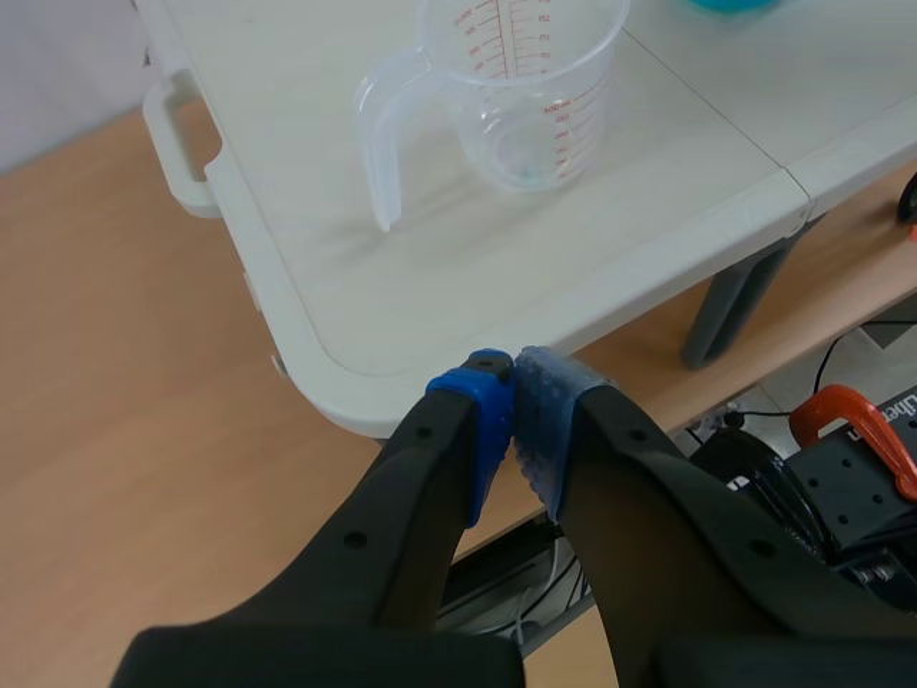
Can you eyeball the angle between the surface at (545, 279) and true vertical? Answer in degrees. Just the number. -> 90
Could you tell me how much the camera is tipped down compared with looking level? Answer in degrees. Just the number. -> 63
